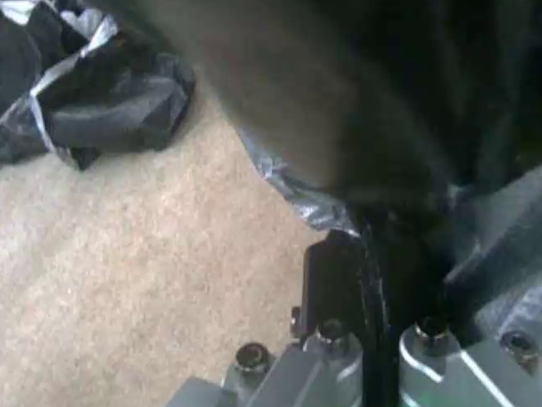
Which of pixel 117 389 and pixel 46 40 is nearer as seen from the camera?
pixel 117 389

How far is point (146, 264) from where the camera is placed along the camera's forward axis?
60.1 centimetres

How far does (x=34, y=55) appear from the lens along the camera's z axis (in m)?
0.836

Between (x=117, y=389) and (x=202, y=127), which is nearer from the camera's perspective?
(x=117, y=389)

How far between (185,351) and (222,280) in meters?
0.082

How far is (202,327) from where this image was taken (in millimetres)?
505

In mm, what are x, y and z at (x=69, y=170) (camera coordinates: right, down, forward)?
(-378, -46, 818)

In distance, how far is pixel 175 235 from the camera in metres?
0.613

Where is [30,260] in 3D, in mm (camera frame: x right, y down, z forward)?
(-386, 71, 702)

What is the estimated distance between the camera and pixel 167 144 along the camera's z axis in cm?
74.9

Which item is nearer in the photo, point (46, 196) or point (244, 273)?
point (244, 273)

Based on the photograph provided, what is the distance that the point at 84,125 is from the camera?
0.745 m

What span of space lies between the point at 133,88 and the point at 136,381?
1.378ft

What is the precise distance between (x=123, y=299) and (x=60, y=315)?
0.100 meters

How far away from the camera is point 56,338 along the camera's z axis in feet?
1.913

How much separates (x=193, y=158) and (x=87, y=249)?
19.4 cm

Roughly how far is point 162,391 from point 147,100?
0.405 meters

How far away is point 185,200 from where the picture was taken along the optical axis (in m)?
0.650

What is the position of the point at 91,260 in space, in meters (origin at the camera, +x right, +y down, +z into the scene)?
(-0.269, 0.066, 0.648)

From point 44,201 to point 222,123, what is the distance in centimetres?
34.5

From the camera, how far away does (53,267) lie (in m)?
0.670
